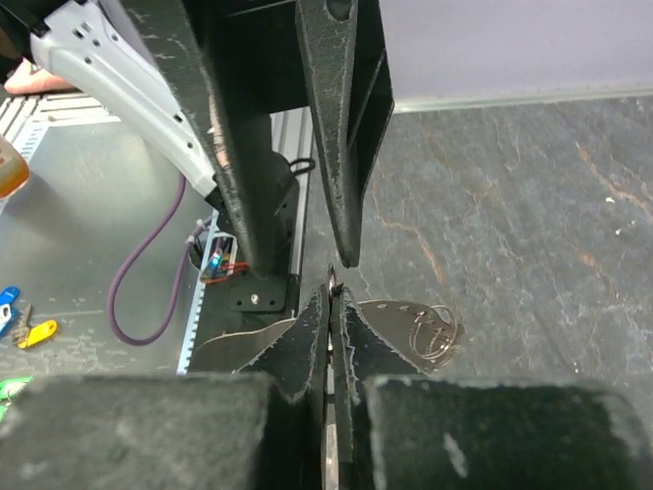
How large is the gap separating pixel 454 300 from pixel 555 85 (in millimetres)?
435

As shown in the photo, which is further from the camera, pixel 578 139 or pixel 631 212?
pixel 578 139

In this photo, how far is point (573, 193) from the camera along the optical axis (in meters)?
0.546

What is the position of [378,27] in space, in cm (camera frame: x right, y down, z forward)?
(1.8, -7.6, 15.3)

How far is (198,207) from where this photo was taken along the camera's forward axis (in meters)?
0.616

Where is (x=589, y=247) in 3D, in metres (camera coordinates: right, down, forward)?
(0.306, 0.003, 0.503)

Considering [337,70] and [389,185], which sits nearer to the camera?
[337,70]

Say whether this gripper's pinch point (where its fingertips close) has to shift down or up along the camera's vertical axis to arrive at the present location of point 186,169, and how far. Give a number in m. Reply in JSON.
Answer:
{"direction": "up", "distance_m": 0.091}

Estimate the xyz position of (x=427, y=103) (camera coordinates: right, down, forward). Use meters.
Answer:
(0.154, -0.216, 0.671)

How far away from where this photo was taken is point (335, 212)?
14.2cm

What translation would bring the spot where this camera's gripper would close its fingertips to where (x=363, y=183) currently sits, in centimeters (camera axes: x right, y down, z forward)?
(1.2, -4.1, 1.7)

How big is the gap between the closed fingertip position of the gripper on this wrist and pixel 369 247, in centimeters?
40.0

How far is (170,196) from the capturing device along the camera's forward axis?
63.6cm

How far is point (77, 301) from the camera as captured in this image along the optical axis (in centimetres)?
56.0

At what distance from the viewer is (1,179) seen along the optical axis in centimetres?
64.6

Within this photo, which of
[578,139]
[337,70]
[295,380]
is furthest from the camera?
[578,139]

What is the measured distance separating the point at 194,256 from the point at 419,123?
1.223 ft

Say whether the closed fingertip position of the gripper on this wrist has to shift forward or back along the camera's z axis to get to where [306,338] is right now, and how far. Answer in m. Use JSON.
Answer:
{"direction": "back", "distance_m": 0.053}

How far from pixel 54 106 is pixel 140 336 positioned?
517 millimetres

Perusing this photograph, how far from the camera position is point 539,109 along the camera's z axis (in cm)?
63.1

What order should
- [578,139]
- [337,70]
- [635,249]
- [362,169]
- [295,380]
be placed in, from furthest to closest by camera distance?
[578,139] > [635,249] > [362,169] > [337,70] > [295,380]

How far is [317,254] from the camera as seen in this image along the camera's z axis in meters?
0.550

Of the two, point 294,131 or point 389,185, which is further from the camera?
point 294,131

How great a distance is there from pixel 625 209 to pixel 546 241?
0.109 metres

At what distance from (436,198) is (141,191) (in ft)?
1.380

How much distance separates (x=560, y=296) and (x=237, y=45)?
1.466 feet

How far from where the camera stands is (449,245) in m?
0.530
